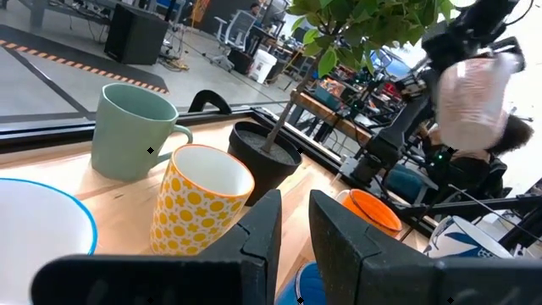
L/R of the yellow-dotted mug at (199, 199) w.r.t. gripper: left
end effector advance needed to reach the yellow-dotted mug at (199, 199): 0.113 meters
